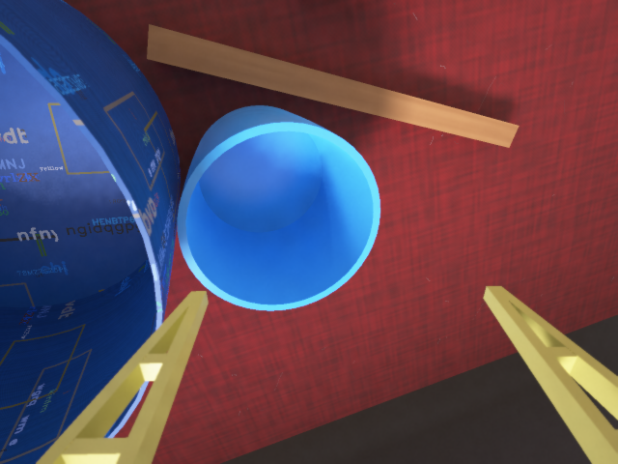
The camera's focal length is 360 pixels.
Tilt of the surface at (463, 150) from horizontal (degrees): 0°
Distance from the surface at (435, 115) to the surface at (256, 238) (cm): 14.3 cm
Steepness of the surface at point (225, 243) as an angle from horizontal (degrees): 87°
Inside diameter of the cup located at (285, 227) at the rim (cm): 8.9 cm
